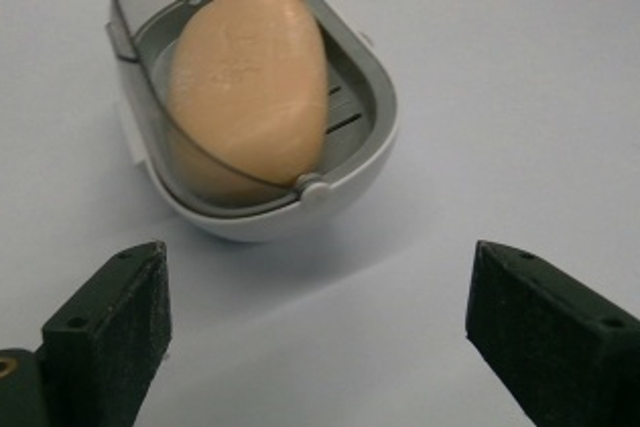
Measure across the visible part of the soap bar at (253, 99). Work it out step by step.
Physical span ≈ 5.3 cm
Edges: (167, 99), (326, 99)
Span in pixels = 326 - 167 = 159 px
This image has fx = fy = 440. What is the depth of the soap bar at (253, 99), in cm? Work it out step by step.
Distance = focal length × physical span / span in pixels = 440 × 5.3 / 159 = 14.7 cm
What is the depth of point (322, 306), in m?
0.159
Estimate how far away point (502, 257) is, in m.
0.090
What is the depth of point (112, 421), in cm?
7.1
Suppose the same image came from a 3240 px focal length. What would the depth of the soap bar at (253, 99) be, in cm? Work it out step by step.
Distance = focal length × physical span / span in pixels = 3240 × 5.3 / 159 = 108.0 cm
